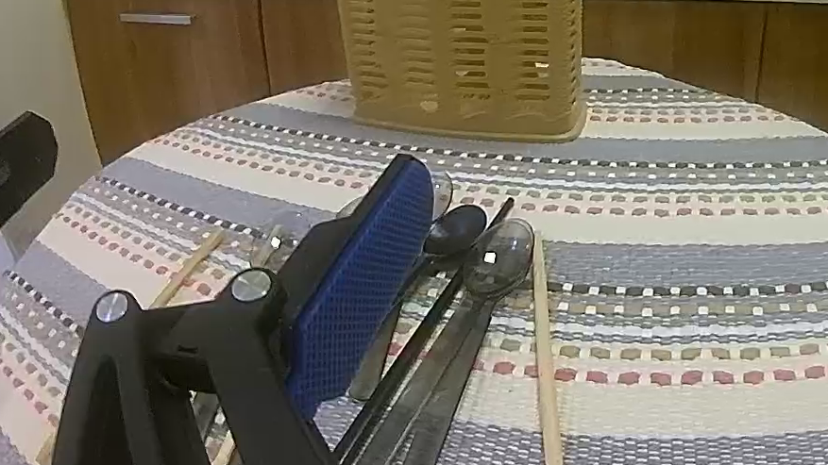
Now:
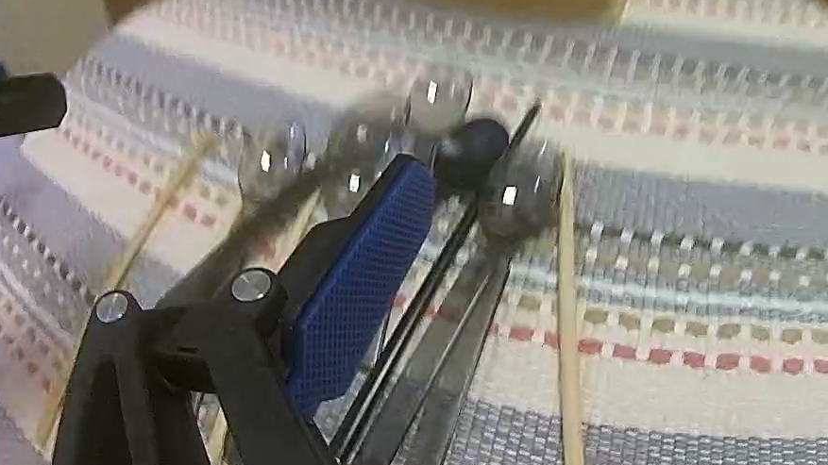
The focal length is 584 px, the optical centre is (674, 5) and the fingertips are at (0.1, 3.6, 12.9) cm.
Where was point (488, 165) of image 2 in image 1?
[470, 243]
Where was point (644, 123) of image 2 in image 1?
[605, 207]
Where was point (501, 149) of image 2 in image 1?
[481, 229]
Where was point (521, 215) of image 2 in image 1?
[501, 278]
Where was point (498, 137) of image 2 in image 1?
[478, 219]
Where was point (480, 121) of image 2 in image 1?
[461, 207]
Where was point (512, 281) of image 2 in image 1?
[493, 329]
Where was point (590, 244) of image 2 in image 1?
[562, 298]
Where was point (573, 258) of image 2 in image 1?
[548, 309]
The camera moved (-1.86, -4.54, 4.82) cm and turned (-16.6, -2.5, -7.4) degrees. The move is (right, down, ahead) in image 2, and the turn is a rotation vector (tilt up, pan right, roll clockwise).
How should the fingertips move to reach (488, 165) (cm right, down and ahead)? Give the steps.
Same point in image 1: (470, 243)
Lens distortion: too large to triangulate
Depth by eye ≈ 24.1 cm
Right of the camera ≈ -8.2 cm
Down from the camera ≈ 7.1 cm
From the fingertips = (right, down, depth) − fingertips = (-8.2, 7.1, 24.1) − (0.1, 3.6, 12.9) = (-8.3, 3.5, 11.2) cm
If I closed now, would that point be between the fingertips? no
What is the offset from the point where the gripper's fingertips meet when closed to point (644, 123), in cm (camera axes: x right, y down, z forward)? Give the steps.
Same point in image 1: (605, 207)
Lens distortion: too large to triangulate
Depth by eye ≈ 29.9 cm
Right of the camera = (x − centre x) × depth ÷ focal length = (644 − 674) × 29.9 ÷ 584 = -1.5 cm
Down from the camera = (y − centre y) × depth ÷ focal length = (123 − 5) × 29.9 ÷ 584 = 6.0 cm
From the fingertips = (right, down, depth) − fingertips = (-1.5, 6.0, 29.9) − (0.1, 3.6, 12.9) = (-1.6, 2.4, 17.0) cm
If I closed now, would that point be between the fingertips? no
